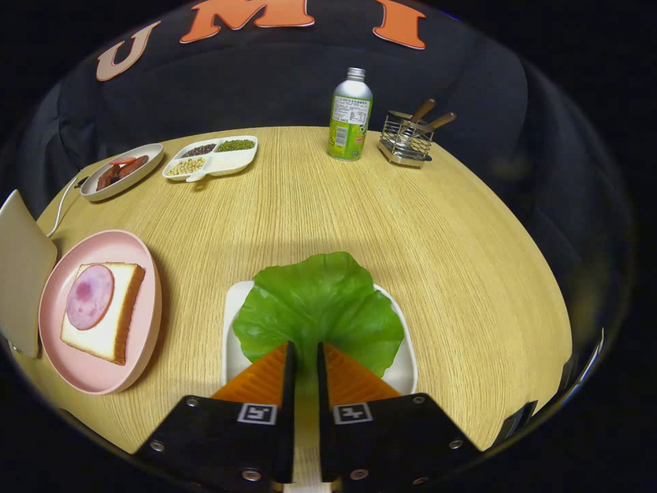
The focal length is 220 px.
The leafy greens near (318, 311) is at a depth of 6.0 in.
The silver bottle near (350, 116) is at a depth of 11.5 in.
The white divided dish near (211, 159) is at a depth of 12.2 in.
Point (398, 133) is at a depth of 13.1 in.
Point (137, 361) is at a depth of 3.7 in.
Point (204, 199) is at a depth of 10.3 in.
